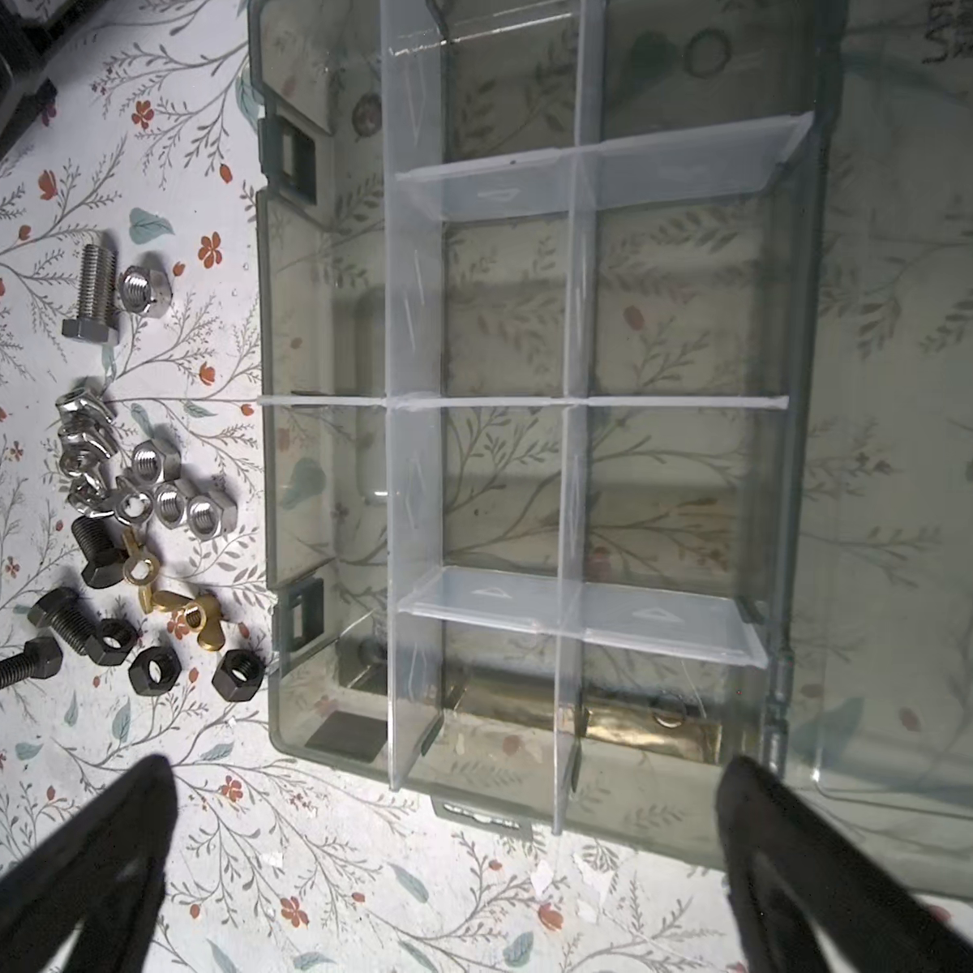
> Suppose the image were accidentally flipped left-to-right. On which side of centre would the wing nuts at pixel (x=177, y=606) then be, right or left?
Right
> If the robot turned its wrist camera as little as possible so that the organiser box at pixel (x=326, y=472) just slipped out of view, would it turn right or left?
Right
